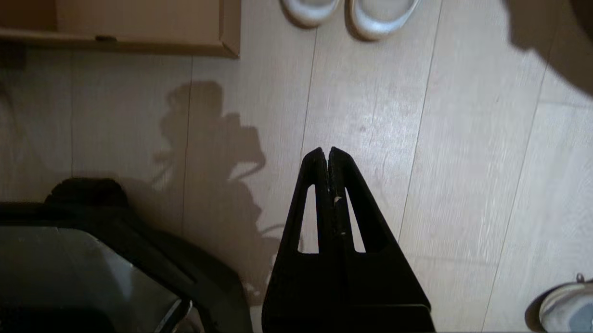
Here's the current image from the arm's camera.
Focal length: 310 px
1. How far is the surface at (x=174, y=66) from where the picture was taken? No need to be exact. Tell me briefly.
Estimated at 21 inches.
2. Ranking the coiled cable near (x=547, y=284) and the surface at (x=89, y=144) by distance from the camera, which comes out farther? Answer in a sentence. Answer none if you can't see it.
none
